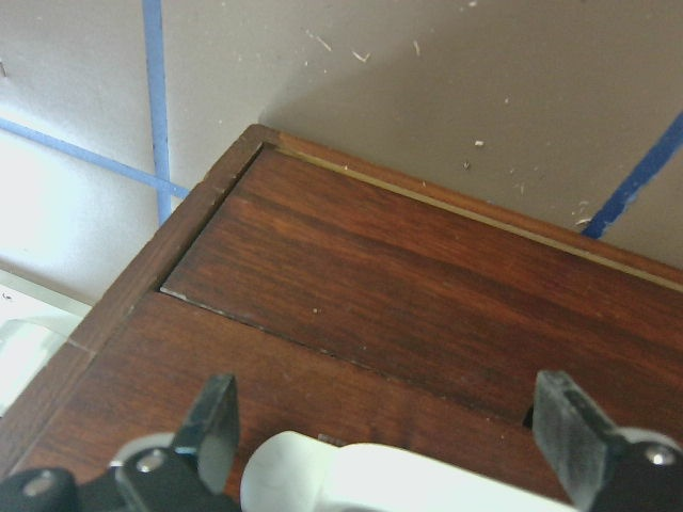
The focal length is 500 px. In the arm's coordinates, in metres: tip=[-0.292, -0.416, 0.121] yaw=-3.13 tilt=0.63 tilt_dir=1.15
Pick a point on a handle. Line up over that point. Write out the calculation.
Handle: at (352, 474)
Where the gripper would land: (449, 162)
Offset right in the picture ≈ -0.003 m
Offset up in the picture ≈ -0.018 m
Picture right, in the arm's axes = (cos(yaw), sin(yaw)) = (cos(-3.13), sin(-3.13)) = (-1.000, -0.012)
Picture up, in the arm's axes = (-sin(yaw), cos(yaw)) = (0.012, -1.000)
Move = offset right * picture right + offset up * picture up = -0.003 * (-1.000, -0.012) + (-0.018) * (0.012, -1.000) = (0.003, 0.018) m
Goal = tip + move = (-0.292, -0.416) + (0.003, 0.018) = (-0.289, -0.398) m
Distance to move = sqrt(0.003^2 + 0.018^2) = 0.018 m
Lined up before the move (within 0.02 m)? 0.018 < 0.02, so yes
